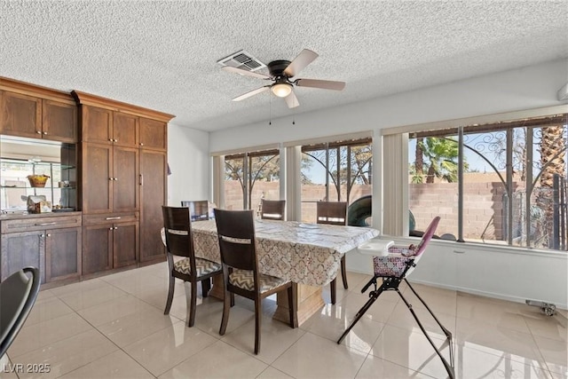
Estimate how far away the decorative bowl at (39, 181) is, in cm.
340.2
